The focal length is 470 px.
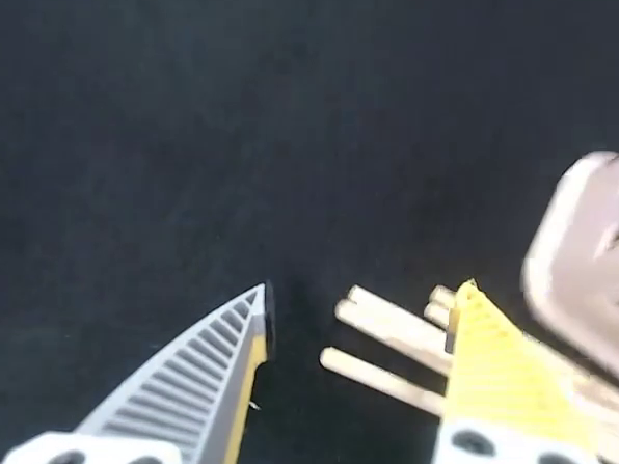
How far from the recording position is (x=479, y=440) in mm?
75

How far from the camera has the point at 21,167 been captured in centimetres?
12.5

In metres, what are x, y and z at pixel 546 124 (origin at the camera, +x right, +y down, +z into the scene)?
(0.086, -0.039, 0.175)

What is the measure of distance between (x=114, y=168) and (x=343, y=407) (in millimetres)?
96

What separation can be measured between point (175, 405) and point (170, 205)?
0.064m

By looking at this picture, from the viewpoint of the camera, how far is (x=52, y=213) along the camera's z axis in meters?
0.126

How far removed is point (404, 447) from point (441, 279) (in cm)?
5.3

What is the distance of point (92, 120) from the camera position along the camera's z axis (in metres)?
0.131

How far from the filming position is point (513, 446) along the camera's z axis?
72 mm

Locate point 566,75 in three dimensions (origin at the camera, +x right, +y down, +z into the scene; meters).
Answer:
(0.097, -0.059, 0.180)

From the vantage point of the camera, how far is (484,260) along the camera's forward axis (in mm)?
161

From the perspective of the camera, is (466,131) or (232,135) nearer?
(232,135)

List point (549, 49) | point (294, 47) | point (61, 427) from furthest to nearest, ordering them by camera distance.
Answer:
point (549, 49) → point (294, 47) → point (61, 427)

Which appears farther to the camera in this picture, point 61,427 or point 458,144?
point 458,144

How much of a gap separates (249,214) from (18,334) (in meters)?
0.068

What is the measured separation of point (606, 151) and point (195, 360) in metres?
0.168

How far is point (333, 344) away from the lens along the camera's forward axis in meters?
0.144

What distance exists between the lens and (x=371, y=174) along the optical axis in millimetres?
153

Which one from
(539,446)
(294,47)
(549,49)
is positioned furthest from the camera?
(549,49)

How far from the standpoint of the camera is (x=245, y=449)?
0.442ft

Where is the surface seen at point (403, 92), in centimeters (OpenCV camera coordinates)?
(3.2, -4.7, 16.0)

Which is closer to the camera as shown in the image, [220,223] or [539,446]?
[539,446]

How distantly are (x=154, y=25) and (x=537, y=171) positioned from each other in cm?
13.7
